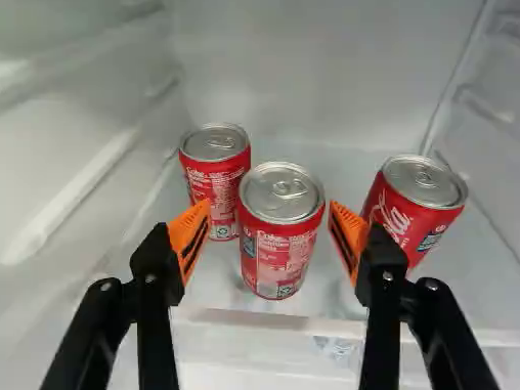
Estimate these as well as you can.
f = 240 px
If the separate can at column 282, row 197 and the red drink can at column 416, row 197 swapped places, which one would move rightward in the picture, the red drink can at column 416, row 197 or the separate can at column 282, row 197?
the separate can

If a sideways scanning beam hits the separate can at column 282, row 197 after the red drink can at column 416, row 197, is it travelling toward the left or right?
left

